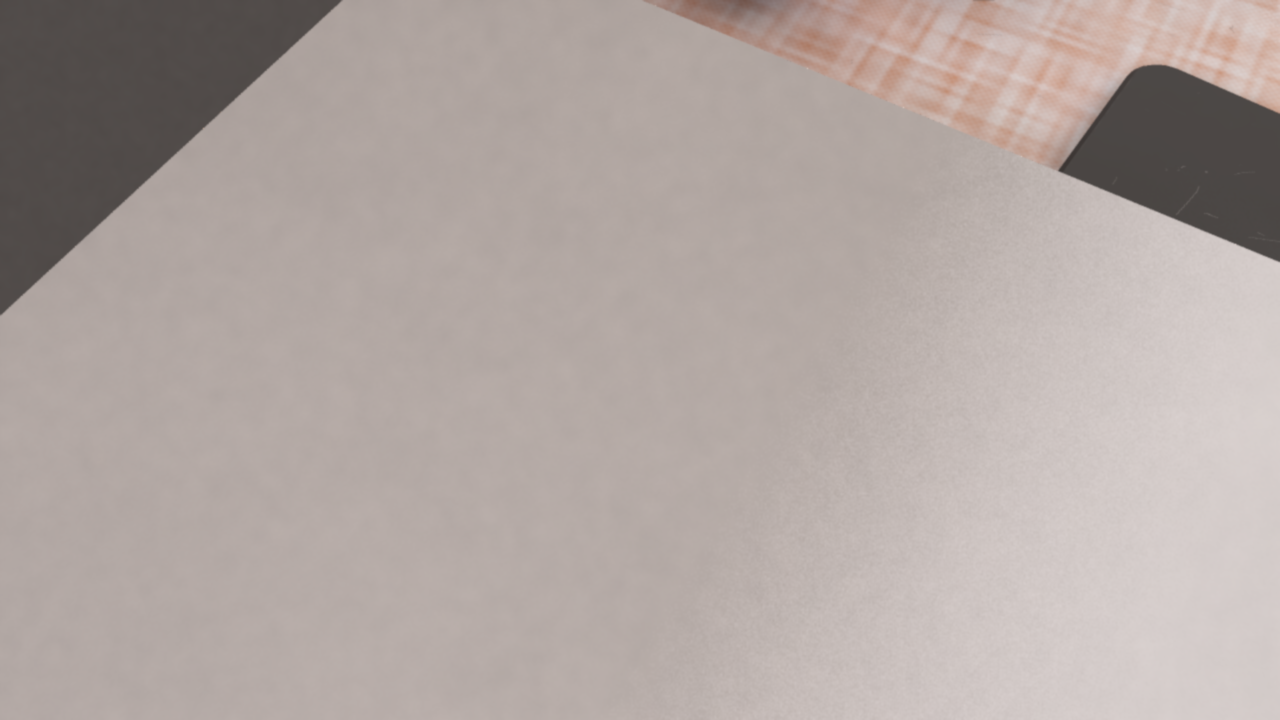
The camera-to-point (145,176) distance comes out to 57cm.
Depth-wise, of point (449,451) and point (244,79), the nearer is point (449,451).
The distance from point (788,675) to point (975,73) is 21cm.
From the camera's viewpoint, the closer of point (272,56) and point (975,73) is point (975,73).
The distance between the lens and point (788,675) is 20cm.
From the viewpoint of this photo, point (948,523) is 21cm away.
